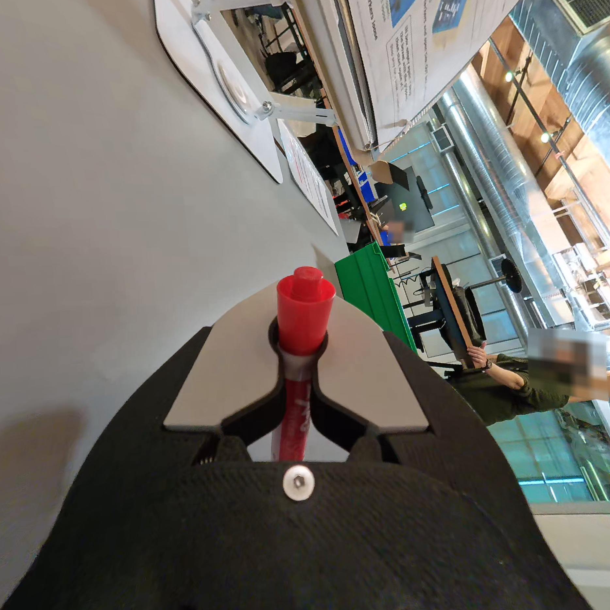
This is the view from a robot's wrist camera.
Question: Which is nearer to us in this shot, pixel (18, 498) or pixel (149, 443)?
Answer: Pixel (149, 443) is nearer the lens.

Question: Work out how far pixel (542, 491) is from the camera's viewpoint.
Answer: Close to 165.5 inches.

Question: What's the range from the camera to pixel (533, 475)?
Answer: I'd say 174.9 inches.

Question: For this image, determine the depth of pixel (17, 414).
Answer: The camera is 3.4 inches from pixel (17, 414).

